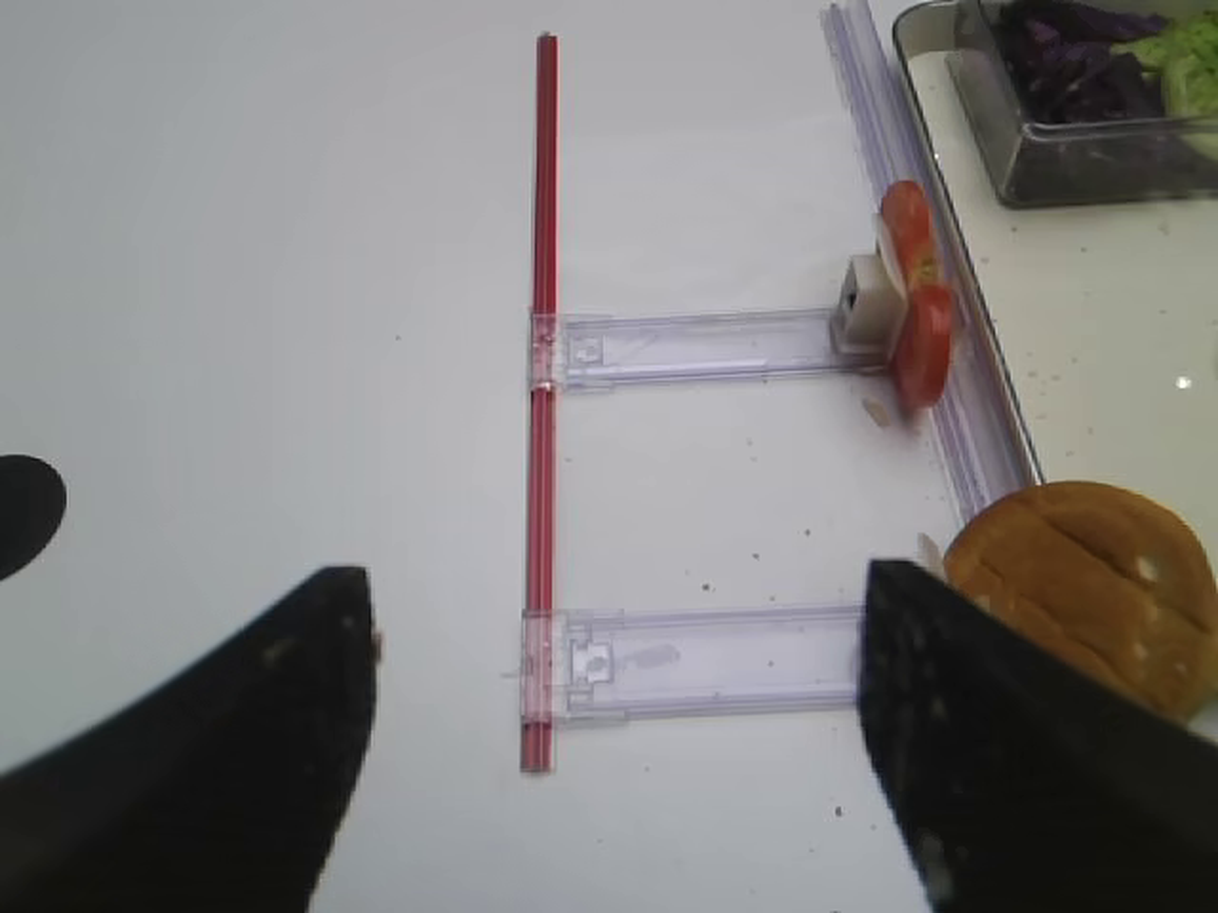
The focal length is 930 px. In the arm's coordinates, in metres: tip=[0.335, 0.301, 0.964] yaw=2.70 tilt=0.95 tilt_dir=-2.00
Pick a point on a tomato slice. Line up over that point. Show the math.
Tomato slice: at (920, 362)
Going straight down, the gripper lands at: (617, 864)
Gap right in the picture ≈ 0.115 m
Gap up in the picture ≈ 0.162 m
Picture right, in the arm's axes = (cos(yaw), sin(yaw)) = (cos(2.70), sin(2.70)) = (-0.904, 0.427)
Picture up, in the arm's axes = (-sin(yaw), cos(yaw)) = (-0.427, -0.904)
Move = gap right · picture right + gap up · picture up = 0.115 · (-0.904, 0.427) + 0.162 · (-0.427, -0.904) = (-0.173, -0.097) m
New position = tip + move = (0.335, 0.301) + (-0.173, -0.097) = (0.162, 0.204) m
Distance to move = √((-0.173)² + (-0.097)²) = 0.198 m
Lined up before the move (within 0.02 m)? 0.198 ≥ 0.02, so no
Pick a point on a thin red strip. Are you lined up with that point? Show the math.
Thin red strip: at (539, 733)
Going straight down, the gripper lands at: (617, 864)
Gap right in the picture ≈ -0.026 m
Gap up in the picture ≈ 0.041 m
Picture right, in the arm's axes = (cos(yaw), sin(yaw)) = (cos(2.70), sin(2.70)) = (-0.904, 0.427)
Picture up, in the arm's axes = (-sin(yaw), cos(yaw)) = (-0.427, -0.904)
Move = gap right · picture right + gap up · picture up = -0.026 · (-0.904, 0.427) + 0.041 · (-0.427, -0.904) = (0.006, -0.048) m
New position = tip + move = (0.335, 0.301) + (0.006, -0.048) = (0.341, 0.253) m
Distance to move = √(0.006² + (-0.048)²) = 0.048 m
Lined up (within 0.02 m)? 0.048 ≥ 0.02, so no
